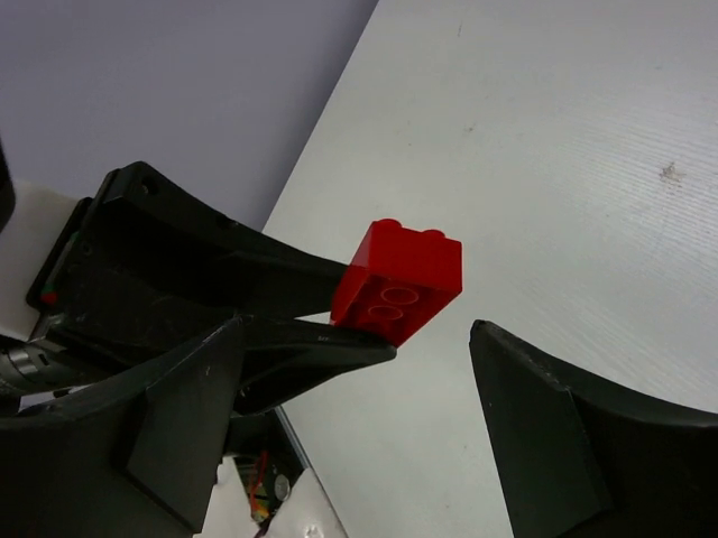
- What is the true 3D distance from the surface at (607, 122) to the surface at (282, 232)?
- 45.9 cm
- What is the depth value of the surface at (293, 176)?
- 69.4 cm
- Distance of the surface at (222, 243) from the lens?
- 18.3 cm
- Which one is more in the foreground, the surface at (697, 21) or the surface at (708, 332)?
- the surface at (708, 332)
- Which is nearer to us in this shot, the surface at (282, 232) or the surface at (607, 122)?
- the surface at (607, 122)
